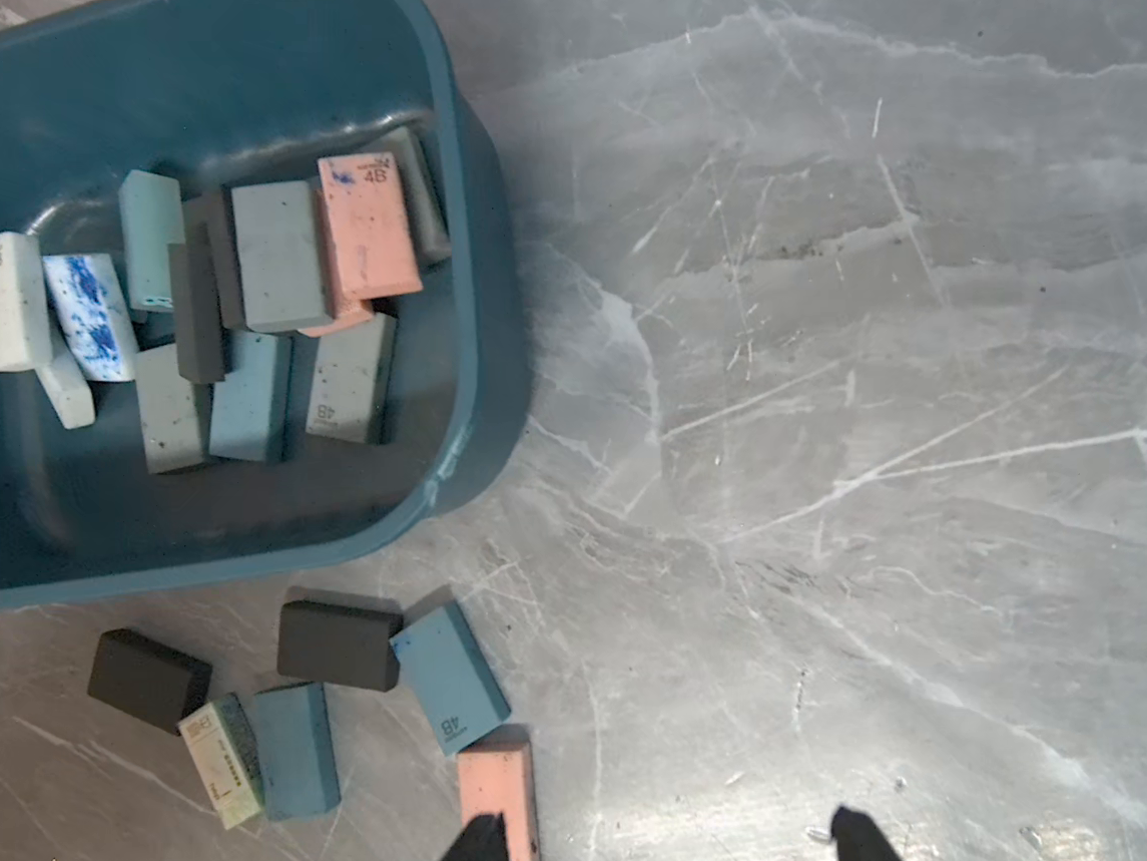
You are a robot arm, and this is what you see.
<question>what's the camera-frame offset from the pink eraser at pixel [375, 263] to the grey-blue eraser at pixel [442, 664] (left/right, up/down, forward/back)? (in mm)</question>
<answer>right by 18 mm, down by 128 mm, forward by 12 mm</answer>
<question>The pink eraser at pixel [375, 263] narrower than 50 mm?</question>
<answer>yes</answer>
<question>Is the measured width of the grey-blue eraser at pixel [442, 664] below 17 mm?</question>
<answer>no</answer>
